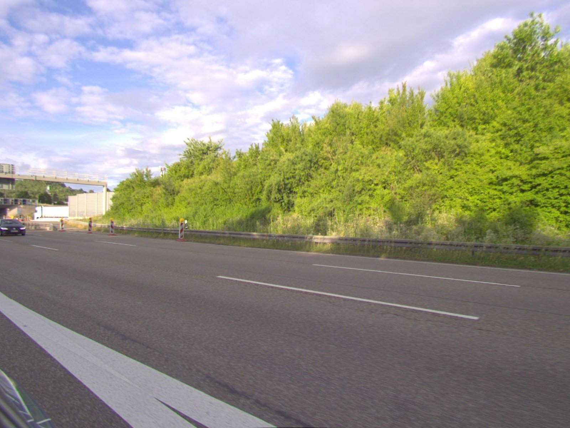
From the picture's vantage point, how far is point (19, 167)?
5252 cm

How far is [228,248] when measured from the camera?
18.5 metres

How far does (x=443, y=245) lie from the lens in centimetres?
1322

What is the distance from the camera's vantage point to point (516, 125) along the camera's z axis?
1911 cm

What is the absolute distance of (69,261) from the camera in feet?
39.9

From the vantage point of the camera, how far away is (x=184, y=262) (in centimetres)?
1159

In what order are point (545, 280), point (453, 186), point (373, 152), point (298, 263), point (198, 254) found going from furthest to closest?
point (373, 152) > point (453, 186) > point (198, 254) > point (298, 263) > point (545, 280)

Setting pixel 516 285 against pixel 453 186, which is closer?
pixel 516 285

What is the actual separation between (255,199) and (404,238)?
15.7 m

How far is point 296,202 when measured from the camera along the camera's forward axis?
83.3 feet

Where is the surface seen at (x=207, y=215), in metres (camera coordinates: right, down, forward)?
(-6.72, 0.15, 31.16)

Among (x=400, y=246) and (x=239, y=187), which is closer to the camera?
(x=400, y=246)

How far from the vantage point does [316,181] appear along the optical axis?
26416mm

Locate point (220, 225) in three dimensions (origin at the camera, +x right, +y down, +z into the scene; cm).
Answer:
(-519, 93, 2875)

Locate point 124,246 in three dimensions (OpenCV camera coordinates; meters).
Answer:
(-8.36, 1.66, 18.83)

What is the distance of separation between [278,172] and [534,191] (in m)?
16.8

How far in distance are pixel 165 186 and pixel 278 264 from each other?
1634 inches

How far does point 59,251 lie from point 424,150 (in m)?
20.7

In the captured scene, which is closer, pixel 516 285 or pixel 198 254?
pixel 516 285

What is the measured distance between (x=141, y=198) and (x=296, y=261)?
40377mm

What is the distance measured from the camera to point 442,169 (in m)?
19.4

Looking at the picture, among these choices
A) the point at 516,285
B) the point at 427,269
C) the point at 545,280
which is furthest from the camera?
the point at 427,269

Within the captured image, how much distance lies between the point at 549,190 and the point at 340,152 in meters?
15.1
